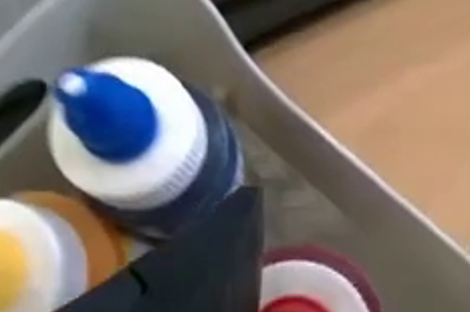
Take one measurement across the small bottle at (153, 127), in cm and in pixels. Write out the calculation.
Actual size ≈ 2.7 cm
Opposite edges: (86, 194), (192, 89)
Size in the image = √((192 − 86)² + (194 − 89)²) = 149 px
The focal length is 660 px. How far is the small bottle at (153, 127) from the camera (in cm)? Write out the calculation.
Depth = focal length × actual size / size in the image = 660 × 2.7 / 149 = 12.0 cm
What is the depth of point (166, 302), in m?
0.066
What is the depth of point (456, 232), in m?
0.211
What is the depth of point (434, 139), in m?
0.220
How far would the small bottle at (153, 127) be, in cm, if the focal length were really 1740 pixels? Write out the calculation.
Depth = focal length × actual size / size in the image = 1740 × 2.7 / 149 = 31.5 cm
